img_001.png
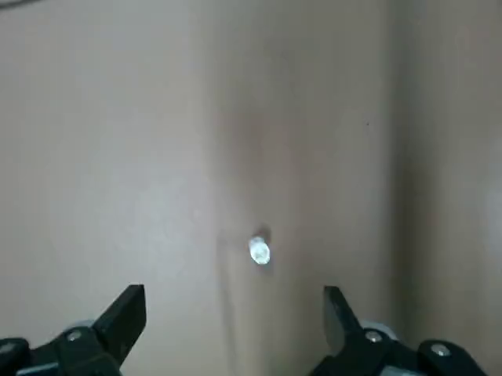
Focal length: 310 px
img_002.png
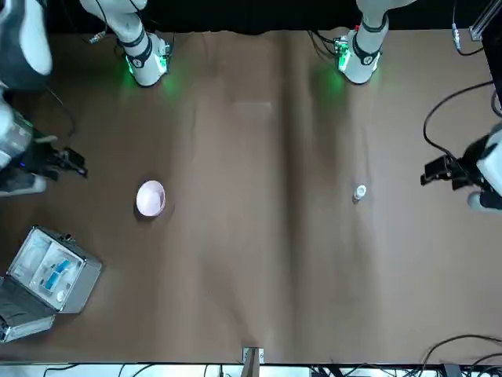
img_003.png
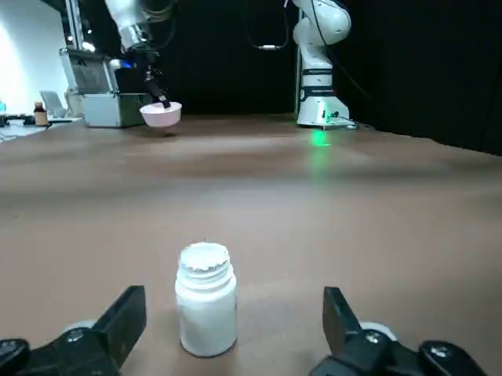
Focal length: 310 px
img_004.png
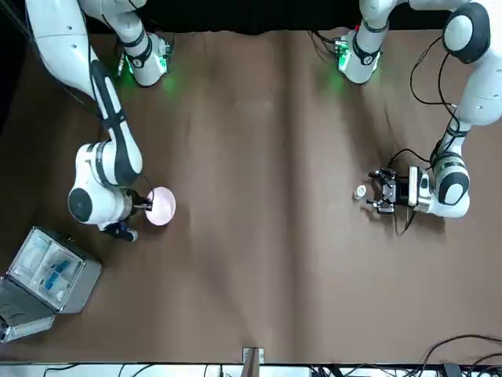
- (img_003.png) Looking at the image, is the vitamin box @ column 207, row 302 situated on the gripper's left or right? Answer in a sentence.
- The side of the gripper that the vitamin box @ column 207, row 302 is on is the left.
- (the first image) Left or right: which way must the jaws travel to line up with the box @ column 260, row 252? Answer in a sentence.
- Relative to the end effector, the box @ column 260, row 252 falls on the right.
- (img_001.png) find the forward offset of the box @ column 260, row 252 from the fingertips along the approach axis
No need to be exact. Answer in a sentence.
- Projected onto the approach axis, the distance from the fingertips to the box @ column 260, row 252 comes to 349 mm.
